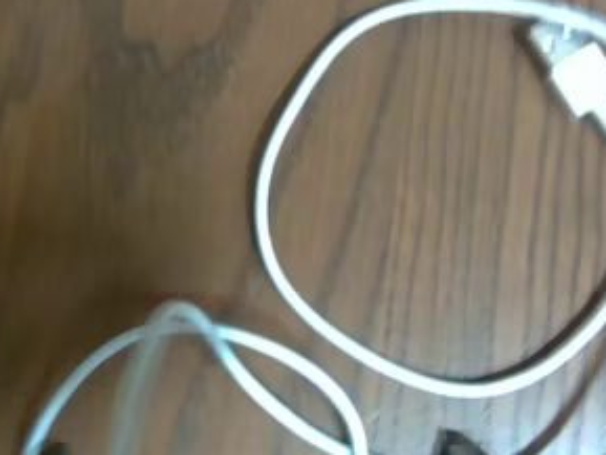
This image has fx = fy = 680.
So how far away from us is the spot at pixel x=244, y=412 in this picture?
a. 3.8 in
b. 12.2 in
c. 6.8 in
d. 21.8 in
c
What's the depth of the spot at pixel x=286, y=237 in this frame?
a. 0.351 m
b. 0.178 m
b
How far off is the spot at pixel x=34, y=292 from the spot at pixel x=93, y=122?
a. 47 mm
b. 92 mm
a
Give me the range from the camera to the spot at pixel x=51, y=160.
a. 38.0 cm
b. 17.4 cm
b
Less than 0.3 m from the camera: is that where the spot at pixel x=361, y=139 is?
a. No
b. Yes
b
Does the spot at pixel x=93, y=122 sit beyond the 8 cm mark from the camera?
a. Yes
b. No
a
